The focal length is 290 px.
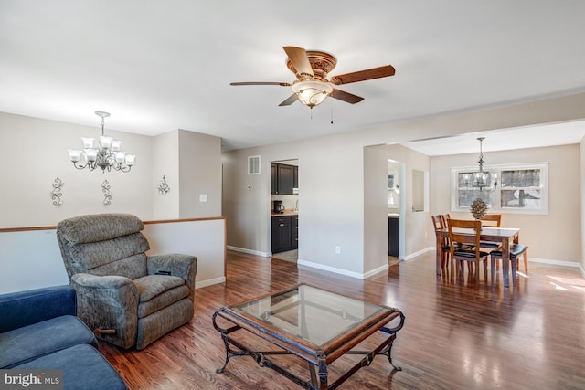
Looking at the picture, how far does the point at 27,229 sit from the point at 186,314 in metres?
1.63

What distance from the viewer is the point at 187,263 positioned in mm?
2906

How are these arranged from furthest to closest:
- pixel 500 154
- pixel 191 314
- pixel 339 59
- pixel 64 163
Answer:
pixel 500 154 > pixel 64 163 > pixel 191 314 > pixel 339 59

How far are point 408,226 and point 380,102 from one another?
333 cm

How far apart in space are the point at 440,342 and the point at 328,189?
288 cm

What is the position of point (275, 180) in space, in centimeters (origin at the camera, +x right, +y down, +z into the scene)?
(-37, -32, 623)

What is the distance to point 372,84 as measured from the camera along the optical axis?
270 centimetres

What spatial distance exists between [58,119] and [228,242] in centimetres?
397

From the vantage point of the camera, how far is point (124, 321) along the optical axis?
227cm

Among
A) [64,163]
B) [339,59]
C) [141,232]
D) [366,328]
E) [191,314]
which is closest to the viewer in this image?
[366,328]

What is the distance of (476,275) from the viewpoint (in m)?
4.50

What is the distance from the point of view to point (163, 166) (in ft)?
15.9

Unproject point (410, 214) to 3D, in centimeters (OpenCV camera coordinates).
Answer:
(242, 39, 589)

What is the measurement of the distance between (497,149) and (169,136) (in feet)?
20.5

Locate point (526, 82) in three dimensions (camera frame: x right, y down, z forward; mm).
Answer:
(2119, -1016, 2607)

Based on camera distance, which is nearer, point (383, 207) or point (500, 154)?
point (383, 207)

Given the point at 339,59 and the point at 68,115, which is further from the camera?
the point at 68,115

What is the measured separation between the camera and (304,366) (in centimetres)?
214

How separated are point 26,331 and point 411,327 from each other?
2.99 m

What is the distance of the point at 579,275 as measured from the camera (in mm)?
4672

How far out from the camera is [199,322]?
290cm

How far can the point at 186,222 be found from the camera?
3.88m

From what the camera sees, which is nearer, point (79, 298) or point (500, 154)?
point (79, 298)
